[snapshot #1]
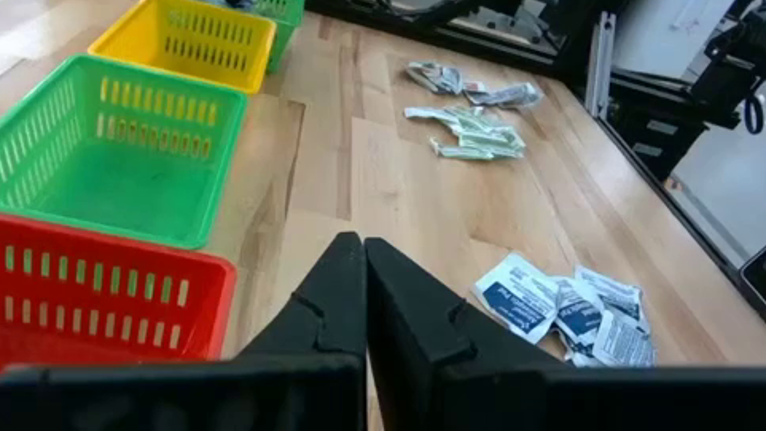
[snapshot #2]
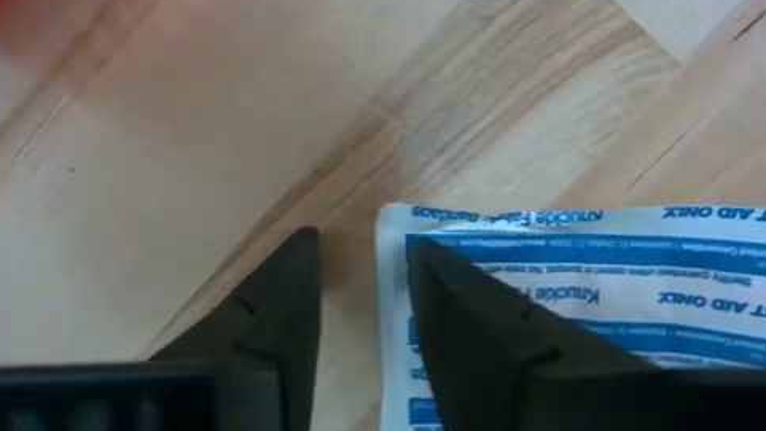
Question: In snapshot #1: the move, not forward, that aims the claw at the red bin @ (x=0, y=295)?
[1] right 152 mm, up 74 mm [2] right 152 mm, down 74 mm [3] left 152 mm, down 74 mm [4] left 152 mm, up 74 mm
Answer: [3]

